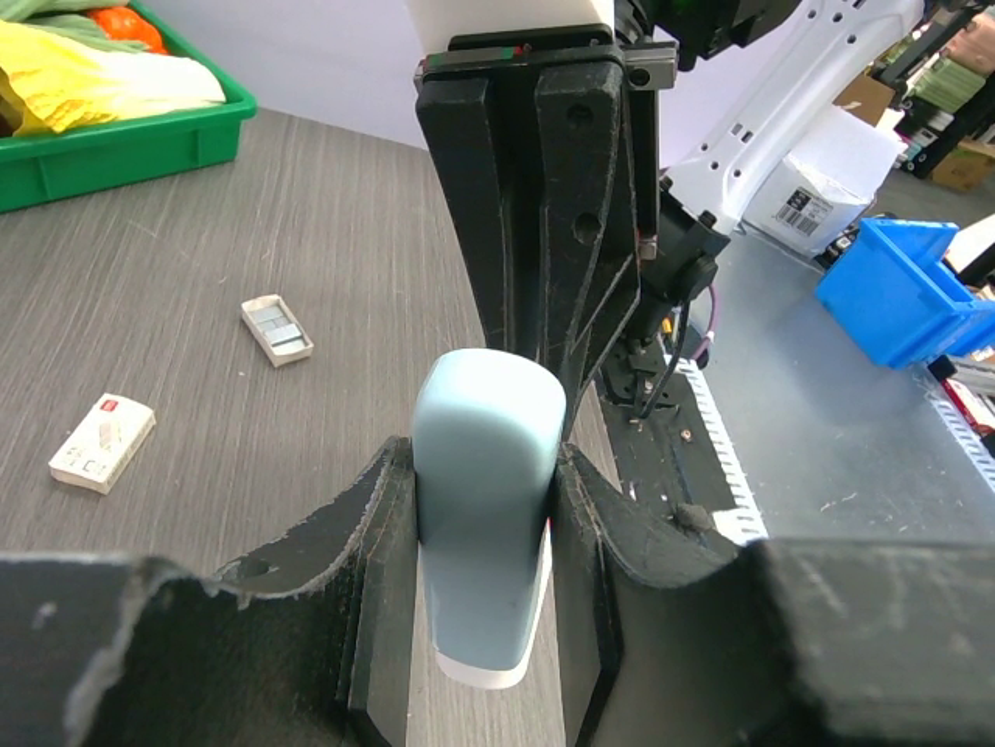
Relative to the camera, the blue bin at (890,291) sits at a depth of 70.5 cm.
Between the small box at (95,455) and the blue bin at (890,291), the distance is 78.8 cm.
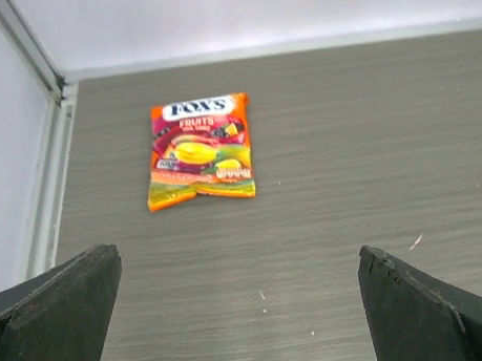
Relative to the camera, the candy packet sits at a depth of 51.8 cm.
